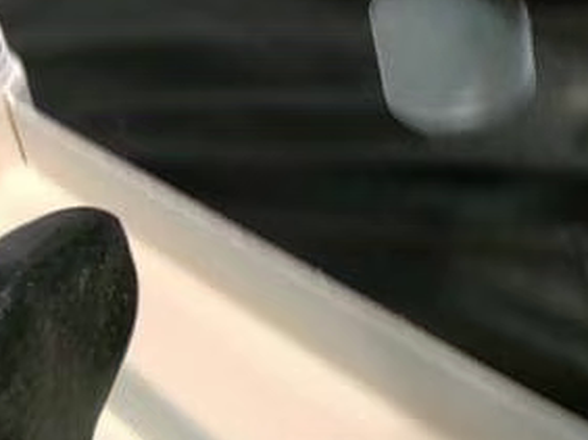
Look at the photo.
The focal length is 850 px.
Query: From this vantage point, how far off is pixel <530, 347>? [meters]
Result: 0.245 meters, roughly.
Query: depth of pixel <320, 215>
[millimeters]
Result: 292 millimeters, roughly.
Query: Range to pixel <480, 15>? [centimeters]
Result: Pixel <480, 15> sits about 22.9 centimeters away.
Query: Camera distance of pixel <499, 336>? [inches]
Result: About 9.8 inches.
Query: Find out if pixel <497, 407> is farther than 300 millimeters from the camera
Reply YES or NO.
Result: NO
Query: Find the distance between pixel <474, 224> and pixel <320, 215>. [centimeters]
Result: Around 5.2 centimeters, point to point.
